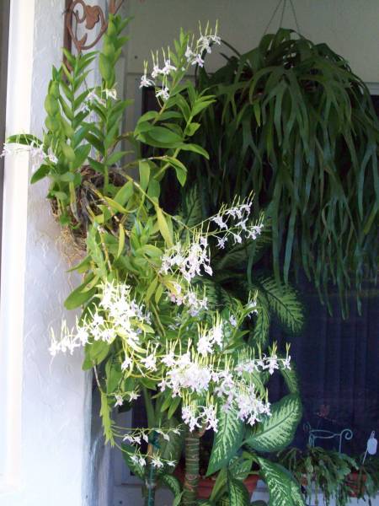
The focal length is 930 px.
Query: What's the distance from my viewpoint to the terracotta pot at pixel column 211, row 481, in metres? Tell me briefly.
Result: Close to 3.15m.
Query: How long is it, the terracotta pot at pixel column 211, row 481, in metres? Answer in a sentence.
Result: I make the terracotta pot at pixel column 211, row 481 about 0.27m.
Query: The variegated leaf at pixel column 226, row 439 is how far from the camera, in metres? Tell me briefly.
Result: Its depth is about 2.79m.
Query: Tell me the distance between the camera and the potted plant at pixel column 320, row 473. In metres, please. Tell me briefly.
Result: Approximately 3.40m.
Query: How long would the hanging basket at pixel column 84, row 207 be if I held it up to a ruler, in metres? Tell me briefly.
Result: It's 0.26m long.
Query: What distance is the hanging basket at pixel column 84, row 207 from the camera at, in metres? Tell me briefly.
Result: Close to 2.47m.
